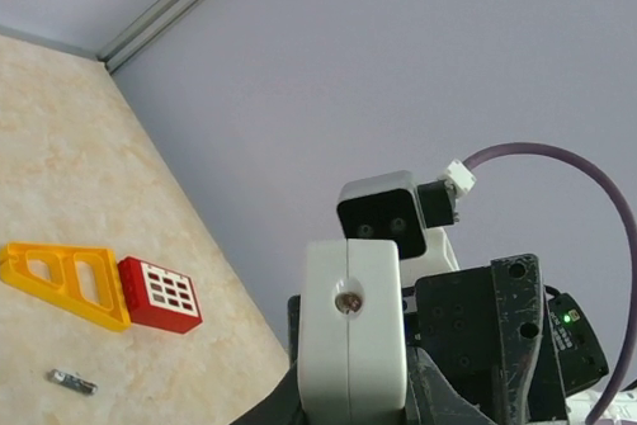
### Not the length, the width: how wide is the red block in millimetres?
89

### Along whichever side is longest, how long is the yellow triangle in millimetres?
115

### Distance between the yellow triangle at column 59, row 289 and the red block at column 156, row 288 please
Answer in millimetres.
111

